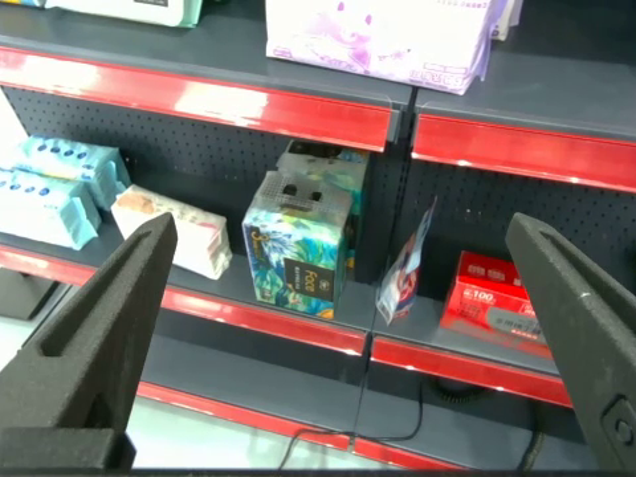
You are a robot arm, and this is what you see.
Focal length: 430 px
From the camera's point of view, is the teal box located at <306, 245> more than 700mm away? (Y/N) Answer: N
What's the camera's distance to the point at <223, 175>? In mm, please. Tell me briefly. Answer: 874mm.
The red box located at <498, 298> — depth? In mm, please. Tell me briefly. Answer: About 595mm from the camera.
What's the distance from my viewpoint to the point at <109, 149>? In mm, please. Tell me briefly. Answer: Approximately 816mm.
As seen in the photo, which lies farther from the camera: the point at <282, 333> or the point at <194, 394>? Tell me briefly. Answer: I think the point at <194, 394>.
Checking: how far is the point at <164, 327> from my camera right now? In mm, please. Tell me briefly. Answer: It's 1112mm away.
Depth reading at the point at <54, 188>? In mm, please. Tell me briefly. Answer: 744mm, roughly.
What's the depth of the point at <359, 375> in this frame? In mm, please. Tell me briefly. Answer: 1025mm from the camera.
